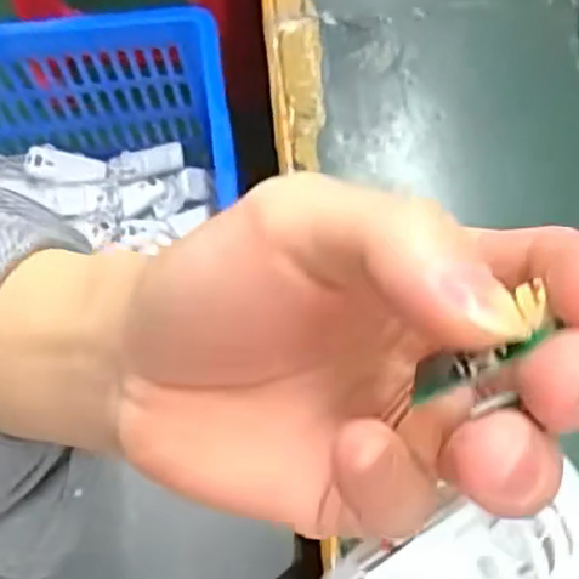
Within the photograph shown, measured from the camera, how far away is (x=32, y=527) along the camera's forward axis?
30.8cm

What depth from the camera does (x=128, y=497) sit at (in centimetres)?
40.3

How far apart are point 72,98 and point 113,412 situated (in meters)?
0.84

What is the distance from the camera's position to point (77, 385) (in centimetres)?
21.4

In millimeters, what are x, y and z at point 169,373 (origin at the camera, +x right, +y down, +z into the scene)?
(-27, 19, 188)

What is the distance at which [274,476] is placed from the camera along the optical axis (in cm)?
18.5

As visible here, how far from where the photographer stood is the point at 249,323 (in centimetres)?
16.6

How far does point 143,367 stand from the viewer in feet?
0.63

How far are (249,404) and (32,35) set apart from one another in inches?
32.94

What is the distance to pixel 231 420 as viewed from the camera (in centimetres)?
18.7

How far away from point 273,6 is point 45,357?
340mm

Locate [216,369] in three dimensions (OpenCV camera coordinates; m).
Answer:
(-0.016, 0.018, 0.183)

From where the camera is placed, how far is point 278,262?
15.9 centimetres

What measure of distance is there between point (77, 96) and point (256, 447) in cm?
87.2

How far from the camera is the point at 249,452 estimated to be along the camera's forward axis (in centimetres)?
18.6

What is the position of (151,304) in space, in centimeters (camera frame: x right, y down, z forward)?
(-3.0, 0.4, 18.4)

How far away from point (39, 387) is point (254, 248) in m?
0.09
